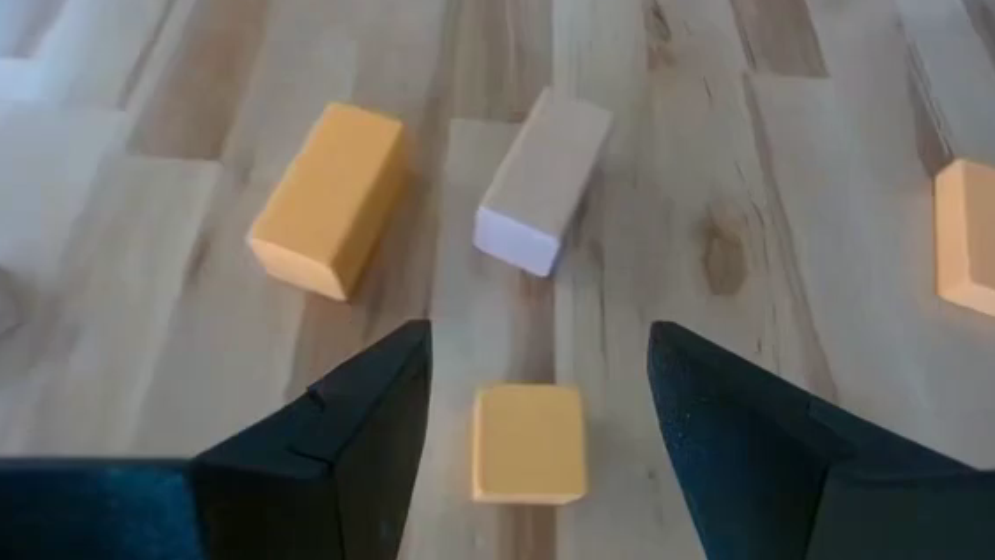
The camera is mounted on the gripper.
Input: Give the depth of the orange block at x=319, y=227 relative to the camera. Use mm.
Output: 181 millimeters.
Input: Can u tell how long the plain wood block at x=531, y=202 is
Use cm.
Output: 6.5 centimeters.
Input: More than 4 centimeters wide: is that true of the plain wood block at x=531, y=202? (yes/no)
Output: No.
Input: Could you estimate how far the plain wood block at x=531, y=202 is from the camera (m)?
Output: 0.191 meters.
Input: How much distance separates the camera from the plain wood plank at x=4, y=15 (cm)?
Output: 25.1 centimeters.
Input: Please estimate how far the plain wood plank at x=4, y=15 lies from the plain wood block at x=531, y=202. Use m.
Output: 0.253 meters.
